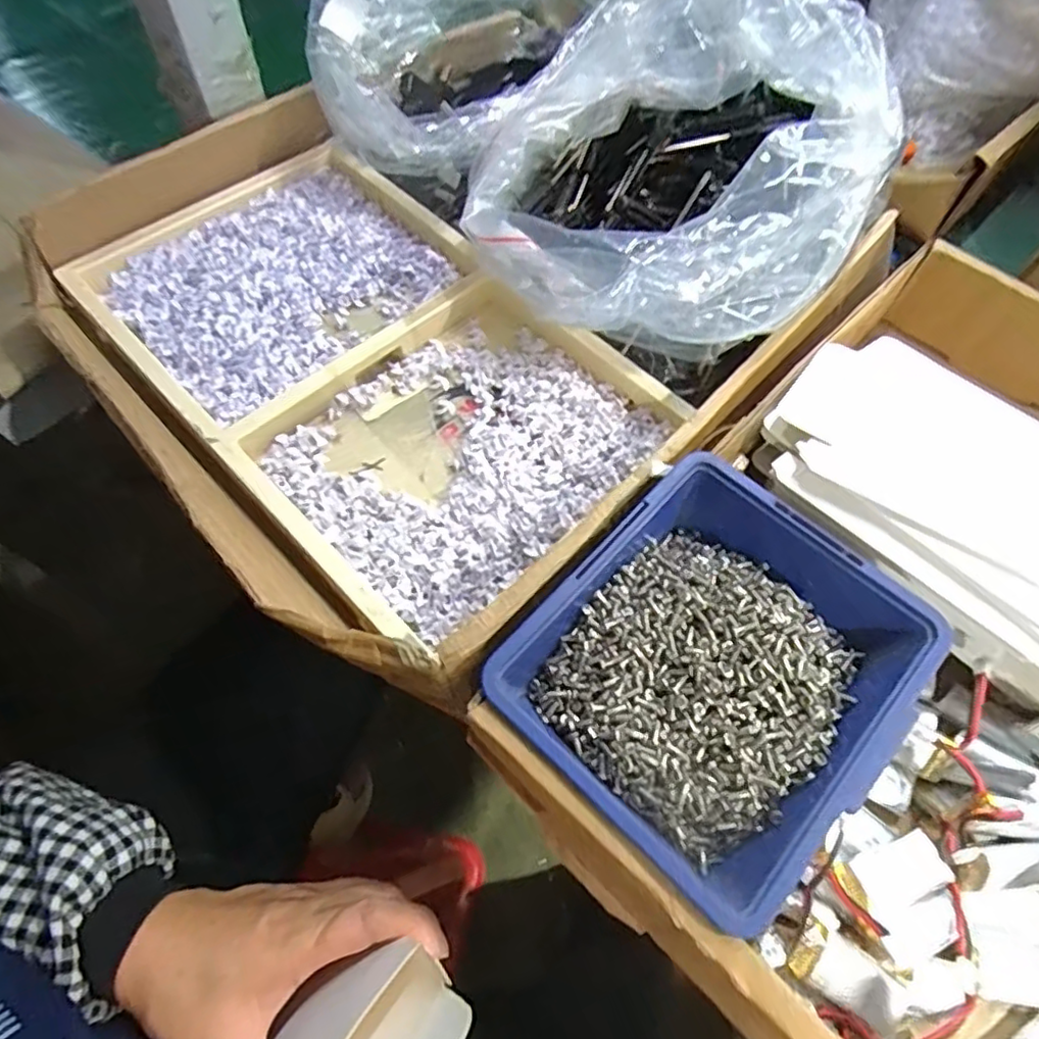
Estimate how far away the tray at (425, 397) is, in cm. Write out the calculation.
Edges: (205, 198), (543, 566)
Physical span ~ 27.3 cm
Apparent span = sqrt((543 - 205)**2 + (566 - 198)**2) = 500 px
Focal length ~ 630 px
Depth = focal length * physical span / apparent span = 630 * 27.3 / 500 = 34.4 cm
